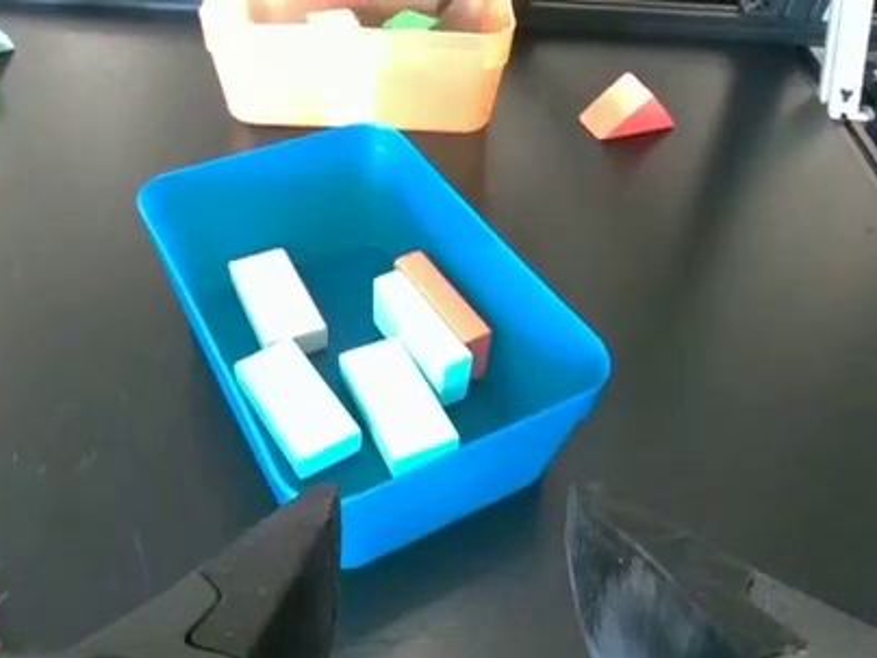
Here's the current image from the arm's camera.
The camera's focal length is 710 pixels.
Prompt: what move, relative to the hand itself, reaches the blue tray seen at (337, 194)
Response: left by 4.1 cm, up by 3.0 cm and forward by 27.0 cm

